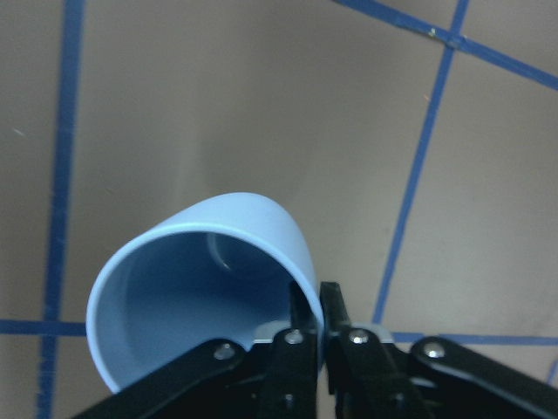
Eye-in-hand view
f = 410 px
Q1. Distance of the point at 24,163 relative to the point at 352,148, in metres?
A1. 0.20m

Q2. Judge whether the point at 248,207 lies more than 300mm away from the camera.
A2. No.

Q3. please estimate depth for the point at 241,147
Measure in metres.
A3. About 0.26m.

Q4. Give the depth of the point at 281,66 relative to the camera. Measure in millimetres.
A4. Maybe 259mm.

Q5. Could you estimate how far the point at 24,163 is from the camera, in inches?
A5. Somewhere near 9in.

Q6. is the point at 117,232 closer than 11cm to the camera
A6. No.

